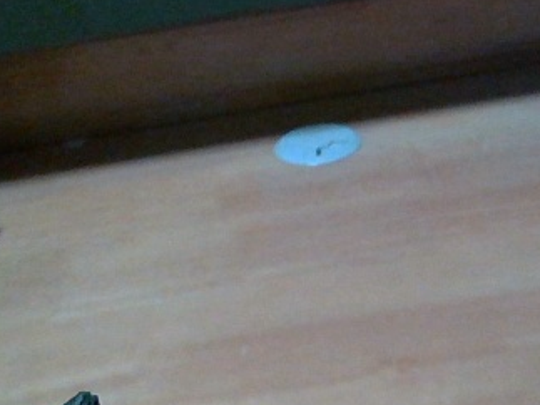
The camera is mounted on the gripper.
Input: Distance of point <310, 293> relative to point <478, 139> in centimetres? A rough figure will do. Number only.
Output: 21
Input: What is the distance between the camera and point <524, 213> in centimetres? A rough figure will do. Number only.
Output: 41
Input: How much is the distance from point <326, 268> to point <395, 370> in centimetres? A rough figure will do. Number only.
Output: 10
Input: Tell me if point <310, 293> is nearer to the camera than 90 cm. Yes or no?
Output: yes
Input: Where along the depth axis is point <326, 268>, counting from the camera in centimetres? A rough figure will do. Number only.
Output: 40
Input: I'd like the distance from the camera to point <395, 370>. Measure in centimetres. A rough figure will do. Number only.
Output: 31
